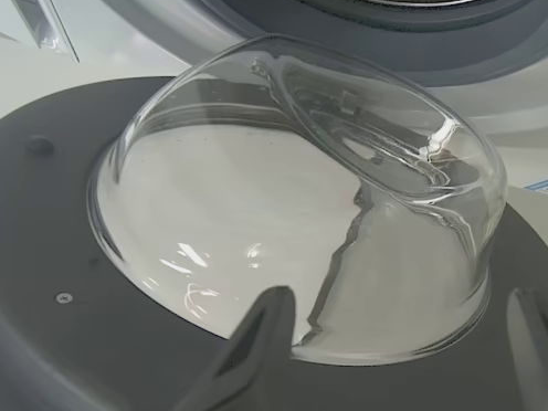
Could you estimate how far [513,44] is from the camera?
0.431 meters

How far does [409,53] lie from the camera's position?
1.710 ft

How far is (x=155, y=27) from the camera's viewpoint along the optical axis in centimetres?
55.4

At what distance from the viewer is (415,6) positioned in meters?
0.544

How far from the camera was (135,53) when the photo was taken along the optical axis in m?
0.601

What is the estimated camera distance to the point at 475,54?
0.475 m
